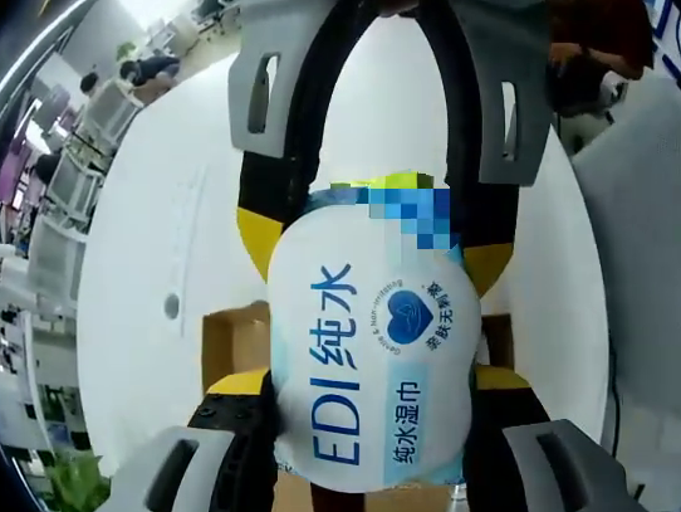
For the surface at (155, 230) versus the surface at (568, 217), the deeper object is the surface at (155, 230).
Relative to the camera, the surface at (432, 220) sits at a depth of 3 inches.
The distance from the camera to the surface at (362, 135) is 13 inches.
